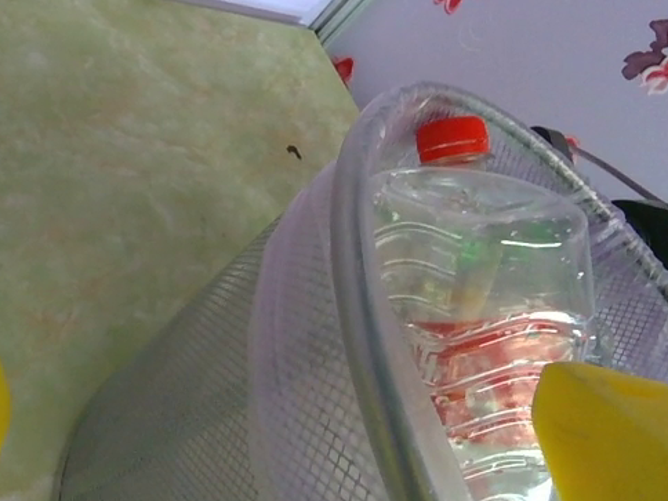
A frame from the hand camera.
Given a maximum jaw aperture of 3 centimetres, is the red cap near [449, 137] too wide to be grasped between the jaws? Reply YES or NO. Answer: NO.
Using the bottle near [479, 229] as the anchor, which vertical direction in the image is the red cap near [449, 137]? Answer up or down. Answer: Up.
